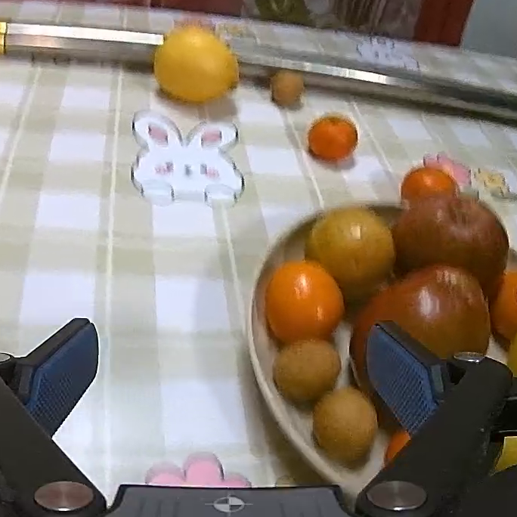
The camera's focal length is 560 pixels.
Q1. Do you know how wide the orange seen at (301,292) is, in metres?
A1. 0.035 m

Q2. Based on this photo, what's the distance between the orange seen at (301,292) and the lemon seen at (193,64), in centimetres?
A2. 20.6 cm

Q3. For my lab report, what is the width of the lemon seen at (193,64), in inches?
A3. 2.3 in

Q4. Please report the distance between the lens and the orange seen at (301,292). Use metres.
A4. 0.240 m

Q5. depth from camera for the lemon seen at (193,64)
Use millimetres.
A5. 387 mm

